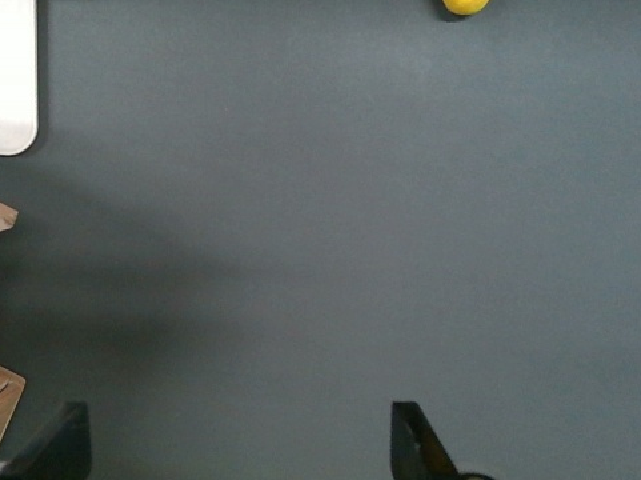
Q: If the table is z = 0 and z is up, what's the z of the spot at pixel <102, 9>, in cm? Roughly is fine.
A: It's 0 cm up.
